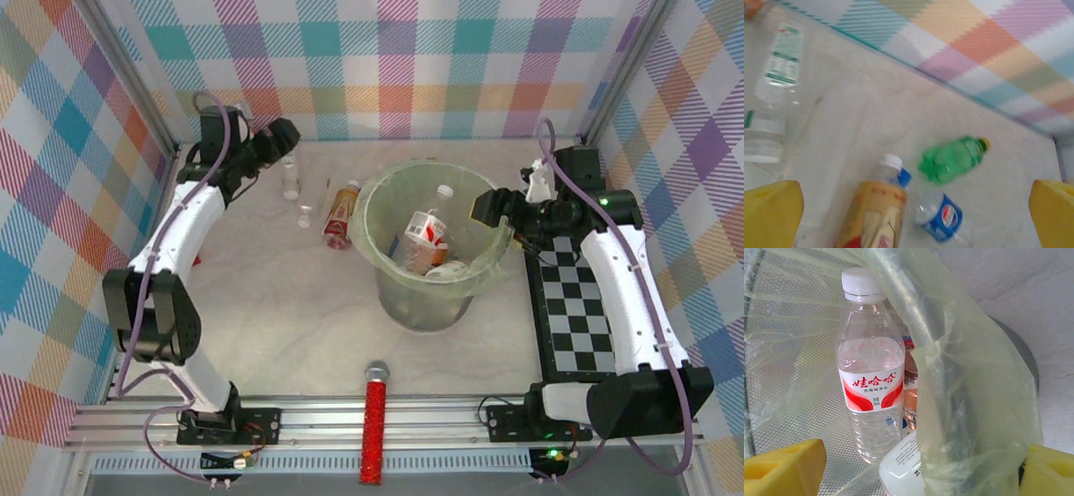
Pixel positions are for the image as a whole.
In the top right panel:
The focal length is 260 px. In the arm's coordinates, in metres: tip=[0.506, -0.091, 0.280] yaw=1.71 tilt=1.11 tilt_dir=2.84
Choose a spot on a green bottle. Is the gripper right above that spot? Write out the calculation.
Green bottle: pixel (956, 158)
Going straight down, the gripper lands at: (756, 220)
Gap right in the picture ≈ 0.249 m
Gap up in the picture ≈ 0.092 m
Picture right, in the arm's axes = (cos(yaw), sin(yaw)) = (cos(1.71), sin(1.71)) = (-0.139, 0.990)
Picture up, in the arm's axes = (-sin(yaw), cos(yaw)) = (-0.990, -0.139)
Move = gap right × picture right + gap up × picture up = 0.249 × (-0.139, 0.990) + 0.092 × (-0.990, -0.139) = (-0.126, 0.234) m
Goal = tip + move = (0.506, -0.091) + (-0.126, 0.234) = (0.380, 0.143) m
Distance to move = √((-0.126)² + 0.234²) = 0.266 m
Lined up (within 0.02 m)? 0.266 ≥ 0.02, so no
